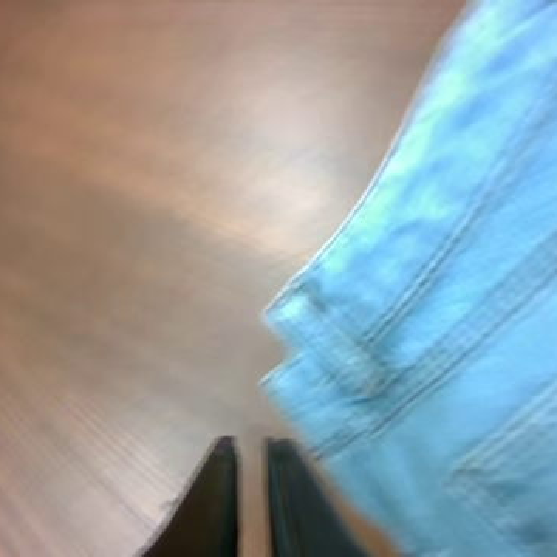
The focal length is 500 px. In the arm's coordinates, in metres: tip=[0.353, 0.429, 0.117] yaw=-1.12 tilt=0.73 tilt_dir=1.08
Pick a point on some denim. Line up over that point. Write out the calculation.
Denim: at (512, 387)
Spot straight below the gripper: (401, 405)
Error right in the picture ≈ 0.039 m
Error up in the picture ≈ 0.008 m
Picture right, in the arm's axes = (cos(yaw), sin(yaw)) = (cos(-1.12), sin(-1.12)) = (0.436, -0.900)
Picture up, in the arm's axes = (-sin(yaw), cos(yaw)) = (0.900, 0.436)
Move = error right × picture right + error up × picture up = 0.039 × (0.436, -0.900) + 0.008 × (0.900, 0.436) = (0.024, -0.032) m
New position = tip + move = (0.353, 0.429) + (0.024, -0.032) = (0.377, 0.397) m
Length of the move = √(0.024² + (-0.032)²) = 0.040 m
Lined up to begin with (within 0.02 m)? 0.040 ≥ 0.02, so no
